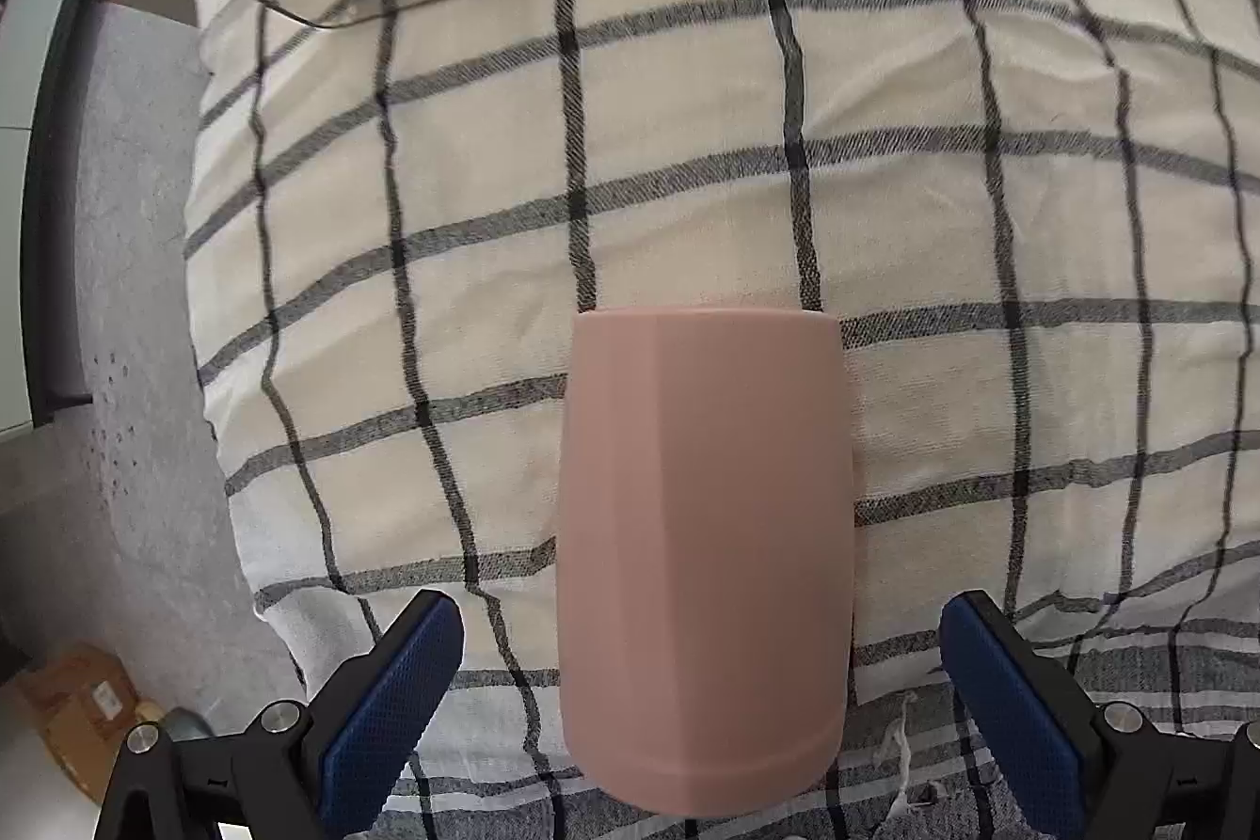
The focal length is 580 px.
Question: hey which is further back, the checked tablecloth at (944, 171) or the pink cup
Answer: The checked tablecloth

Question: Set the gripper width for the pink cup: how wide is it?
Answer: 6.4 cm

